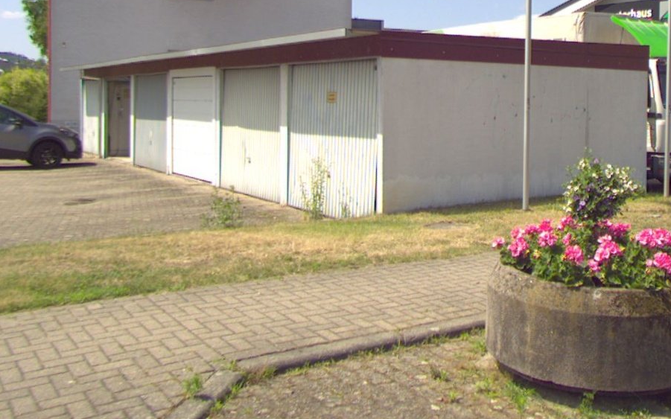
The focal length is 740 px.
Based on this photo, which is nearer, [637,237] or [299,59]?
[637,237]

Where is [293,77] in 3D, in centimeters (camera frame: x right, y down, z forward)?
(-64, -196, 1146)

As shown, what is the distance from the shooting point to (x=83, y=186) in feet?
47.2

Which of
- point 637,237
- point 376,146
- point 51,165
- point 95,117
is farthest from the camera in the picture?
point 95,117

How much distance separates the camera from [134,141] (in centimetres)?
1885

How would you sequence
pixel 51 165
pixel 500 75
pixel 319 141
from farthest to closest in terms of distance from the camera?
pixel 51 165 > pixel 319 141 > pixel 500 75

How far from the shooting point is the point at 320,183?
9.97m

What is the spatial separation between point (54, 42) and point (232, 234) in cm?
2218

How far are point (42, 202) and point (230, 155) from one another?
3.10 meters

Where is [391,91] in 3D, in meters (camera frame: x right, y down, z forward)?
(0.71, -1.43, 9.29)

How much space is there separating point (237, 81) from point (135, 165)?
6102 millimetres

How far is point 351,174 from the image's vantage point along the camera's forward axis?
10.1m

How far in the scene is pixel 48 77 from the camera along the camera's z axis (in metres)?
27.5

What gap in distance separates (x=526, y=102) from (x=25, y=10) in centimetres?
5413

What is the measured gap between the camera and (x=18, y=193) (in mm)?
13385

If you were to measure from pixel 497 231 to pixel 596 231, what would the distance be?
3.85ft

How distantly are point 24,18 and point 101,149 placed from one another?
4143 cm

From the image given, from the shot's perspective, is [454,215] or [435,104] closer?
[454,215]

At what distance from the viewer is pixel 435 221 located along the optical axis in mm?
8629

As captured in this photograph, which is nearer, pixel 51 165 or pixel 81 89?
pixel 51 165

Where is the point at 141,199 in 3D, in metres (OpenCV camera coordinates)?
(-3.06, -0.18, 12.43)

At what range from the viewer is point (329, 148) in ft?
34.7

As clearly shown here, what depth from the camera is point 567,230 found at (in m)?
7.94
